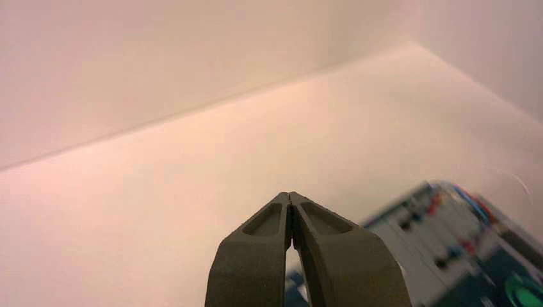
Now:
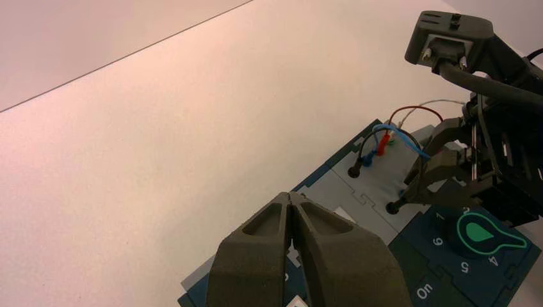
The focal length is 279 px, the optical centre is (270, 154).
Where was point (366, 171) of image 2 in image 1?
[418, 227]
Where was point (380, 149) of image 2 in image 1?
[432, 209]
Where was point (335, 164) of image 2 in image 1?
[388, 216]
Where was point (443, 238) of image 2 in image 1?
[493, 302]
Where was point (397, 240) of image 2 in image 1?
[446, 295]
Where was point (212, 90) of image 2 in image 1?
[284, 139]
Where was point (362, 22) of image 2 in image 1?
[416, 98]
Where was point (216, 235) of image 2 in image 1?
hidden
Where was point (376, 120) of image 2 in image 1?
[428, 183]
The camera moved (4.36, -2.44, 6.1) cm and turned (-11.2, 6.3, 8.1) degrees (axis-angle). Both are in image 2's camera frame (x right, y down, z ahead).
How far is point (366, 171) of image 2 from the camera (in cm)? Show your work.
Same point in image 1: (418, 227)
Lens distortion: small
With the camera's turn undone = (418, 227) rotated by (11.2, -6.3, -8.1) degrees = (382, 151)
Disparity in y = 151 - 171 = -20 px
Pixels from centre = 151 - 154 = -3 px
Depth = (focal length · move down - pixels from centre · move ahead) / disparity = (279 · (-2.44) - (-3) · 6.1) / (-20) = (-680.76 - (-18.3)) / (-20) = -662.46 / (-20) = 33.1 cm
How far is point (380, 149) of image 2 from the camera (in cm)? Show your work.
Same point in image 1: (432, 209)
Lens distortion: small
With the camera's turn undone = (432, 209) rotated by (11.2, -6.3, -8.1) degrees = (394, 133)
Disparity in y = 133 - 149 = -16 px
Pixels from centre = 133 - 154 = -21 px
Depth = (focal length · move down - pixels from centre · move ahead) / disparity = (279 · (-2.44) - (-21) · 6.1) / (-16) = (-680.76 - (-128.1)) / (-16) = -552.66 / (-16) = 34.5 cm
